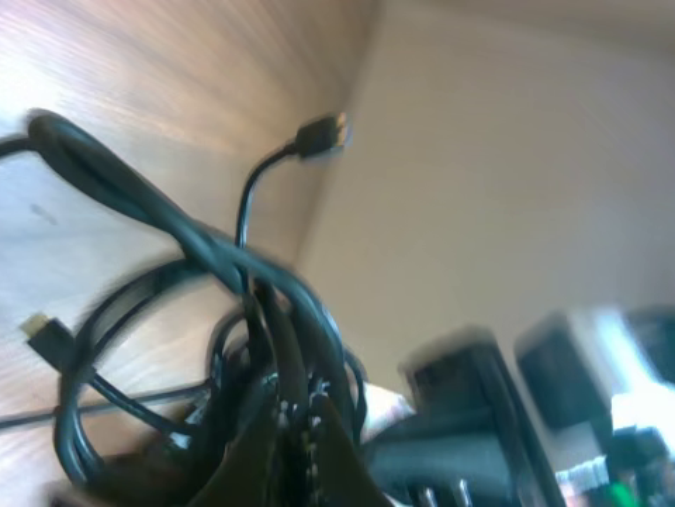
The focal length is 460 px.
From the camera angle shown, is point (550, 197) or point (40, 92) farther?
point (550, 197)

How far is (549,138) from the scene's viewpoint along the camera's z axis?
2.957 ft

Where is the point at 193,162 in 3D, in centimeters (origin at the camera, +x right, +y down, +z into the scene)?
(-13.4, -8.4, 41.4)

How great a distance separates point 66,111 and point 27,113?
0.028m

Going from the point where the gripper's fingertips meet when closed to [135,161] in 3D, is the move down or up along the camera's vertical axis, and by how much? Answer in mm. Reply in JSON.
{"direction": "up", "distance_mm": 104}

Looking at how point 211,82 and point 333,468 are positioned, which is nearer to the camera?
point 333,468

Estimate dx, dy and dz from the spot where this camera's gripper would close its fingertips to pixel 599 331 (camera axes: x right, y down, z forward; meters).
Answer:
(0.108, -0.004, 0.085)

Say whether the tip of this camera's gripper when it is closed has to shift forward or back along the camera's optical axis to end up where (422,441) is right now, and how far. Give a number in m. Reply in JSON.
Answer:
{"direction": "forward", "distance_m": 0.094}

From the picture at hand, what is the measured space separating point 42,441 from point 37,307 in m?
0.126

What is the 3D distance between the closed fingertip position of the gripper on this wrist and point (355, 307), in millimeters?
905

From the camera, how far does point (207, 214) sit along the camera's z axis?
0.482 metres

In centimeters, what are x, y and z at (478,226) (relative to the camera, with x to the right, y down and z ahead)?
(27.9, -5.5, 93.7)

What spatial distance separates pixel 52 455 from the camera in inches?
13.86

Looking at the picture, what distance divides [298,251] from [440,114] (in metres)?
0.395

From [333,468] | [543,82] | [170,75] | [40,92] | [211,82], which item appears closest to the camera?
[333,468]

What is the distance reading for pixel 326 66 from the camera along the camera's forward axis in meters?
0.703

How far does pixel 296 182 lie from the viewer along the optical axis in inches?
29.96

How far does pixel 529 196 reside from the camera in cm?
91.8

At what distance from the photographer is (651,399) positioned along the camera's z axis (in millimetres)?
169

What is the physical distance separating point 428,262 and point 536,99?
37.0 centimetres

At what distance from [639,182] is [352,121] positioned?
549 mm

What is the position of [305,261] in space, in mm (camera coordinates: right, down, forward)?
(-72, 17, 1003)

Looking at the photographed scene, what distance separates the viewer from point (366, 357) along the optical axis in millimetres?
1004

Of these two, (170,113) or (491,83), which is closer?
(170,113)

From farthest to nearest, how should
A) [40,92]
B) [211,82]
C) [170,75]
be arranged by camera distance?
[211,82]
[170,75]
[40,92]

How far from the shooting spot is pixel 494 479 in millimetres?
185

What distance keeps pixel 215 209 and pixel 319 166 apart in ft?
1.382
